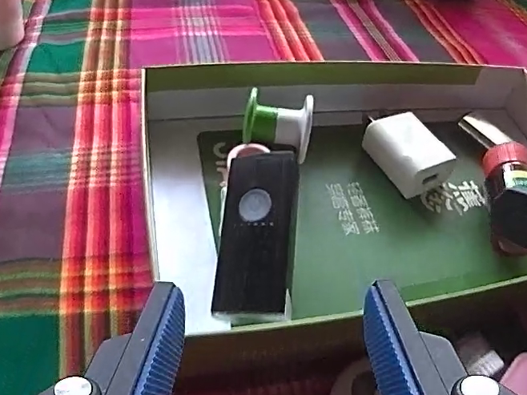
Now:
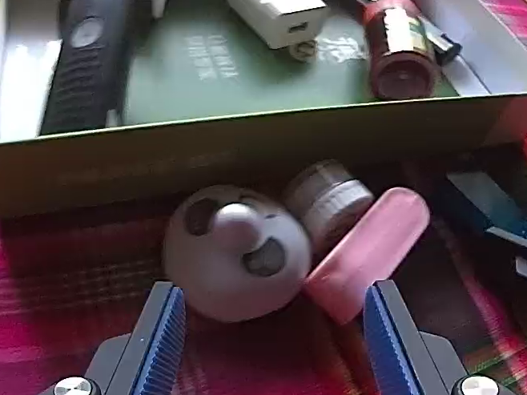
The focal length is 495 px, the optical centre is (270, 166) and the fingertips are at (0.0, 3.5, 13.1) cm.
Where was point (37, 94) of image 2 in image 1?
[201, 253]
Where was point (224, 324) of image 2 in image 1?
out of view
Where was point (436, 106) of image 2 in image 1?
out of view
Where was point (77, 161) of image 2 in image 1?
[263, 345]
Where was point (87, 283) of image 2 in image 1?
out of view
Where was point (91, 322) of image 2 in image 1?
out of view
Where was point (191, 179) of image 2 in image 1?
[353, 348]
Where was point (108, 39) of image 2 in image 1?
[277, 215]
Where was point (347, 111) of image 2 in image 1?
[491, 294]
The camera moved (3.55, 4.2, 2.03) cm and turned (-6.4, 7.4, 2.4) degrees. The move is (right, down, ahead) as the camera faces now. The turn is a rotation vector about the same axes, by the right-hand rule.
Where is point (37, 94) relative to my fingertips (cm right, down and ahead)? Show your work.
Same point in image 1: (201, 253)
Lens distortion: too large to triangulate
Depth ≈ 18.2 cm
Right of the camera ≈ -9.4 cm
Down from the camera ≈ -2.9 cm
From the fingertips = (right, down, depth) - fingertips = (-9.4, -2.9, 18.2) - (0.0, 3.5, 13.1) = (-9.4, -6.4, 5.1) cm
If I closed now, would that point be between the fingertips? no
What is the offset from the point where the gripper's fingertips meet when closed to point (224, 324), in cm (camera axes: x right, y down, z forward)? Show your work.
Same point in image 1: out of view, so can't triangulate
Depth ≈ 14.1 cm
Right of the camera ≈ -1.4 cm
Down from the camera ≈ 4.7 cm
From the fingertips = (right, down, depth) - fingertips = (-1.4, 4.7, 14.1) - (0.0, 3.5, 13.1) = (-1.4, 1.2, 1.0) cm
If I closed now, would that point be between the fingertips? maybe
